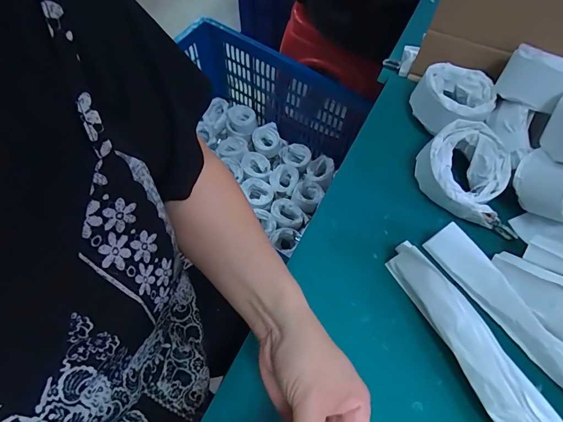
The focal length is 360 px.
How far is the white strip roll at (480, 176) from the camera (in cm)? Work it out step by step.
Opposite edges: (482, 121), (449, 211)
Actual size ≈ 11.0 cm
Size in pixels = √((482 − 449)² + (211 − 121)²) = 96 px
Distance from the camera = focal length × actual size ÷ size in pixels = 360 × 11.0 ÷ 96 = 41.2 cm
